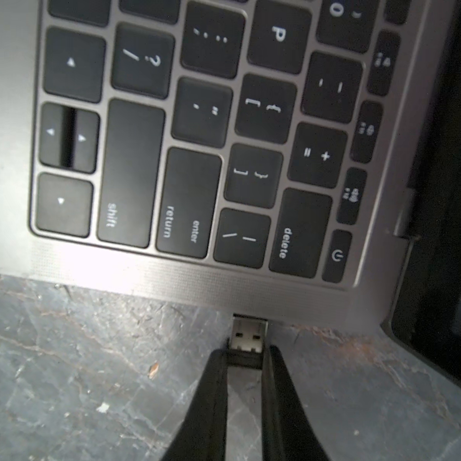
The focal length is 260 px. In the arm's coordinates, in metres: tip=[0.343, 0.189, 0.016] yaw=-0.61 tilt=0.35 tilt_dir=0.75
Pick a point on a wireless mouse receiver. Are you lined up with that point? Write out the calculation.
Wireless mouse receiver: pixel (248, 337)
Where the gripper would land: (245, 370)
Gap right in the picture ≈ 0.001 m
Gap up in the picture ≈ 0.011 m
Picture right, in the arm's axes = (cos(yaw), sin(yaw)) = (cos(-0.61), sin(-0.61)) = (0.820, -0.573)
Picture up, in the arm's axes = (-sin(yaw), cos(yaw)) = (0.573, 0.820)
Move = gap right · picture right + gap up · picture up = 0.001 · (0.820, -0.573) + 0.011 · (0.573, 0.820) = (0.007, 0.008) m
New position = tip + move = (0.343, 0.189) + (0.007, 0.008) = (0.350, 0.197) m
Length of the move = √(0.007² + 0.008²) = 0.011 m
Lined up (within 0.02 m)? 0.011 < 0.02, so yes
